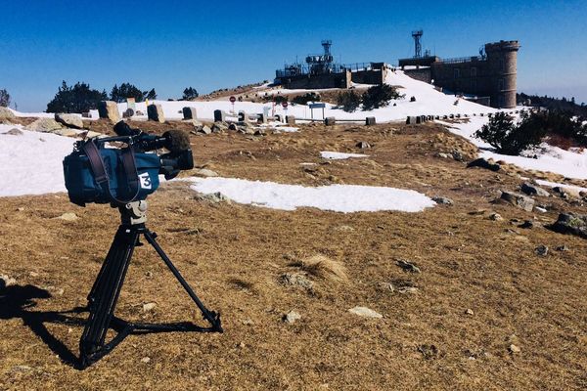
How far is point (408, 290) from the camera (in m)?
6.879
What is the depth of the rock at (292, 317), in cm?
557.0
